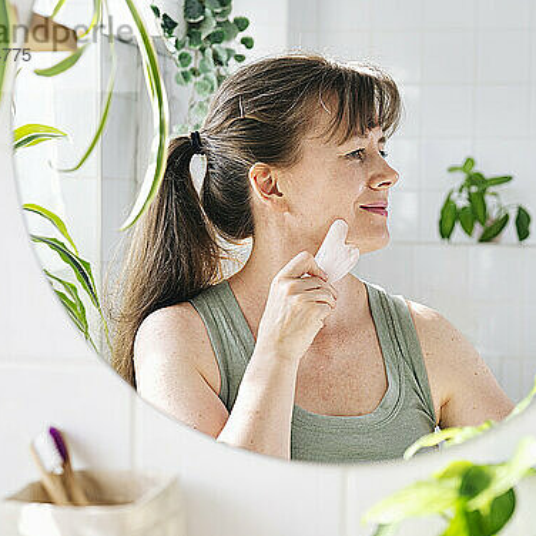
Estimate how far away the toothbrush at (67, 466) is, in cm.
93.8
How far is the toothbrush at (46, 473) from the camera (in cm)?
93.8
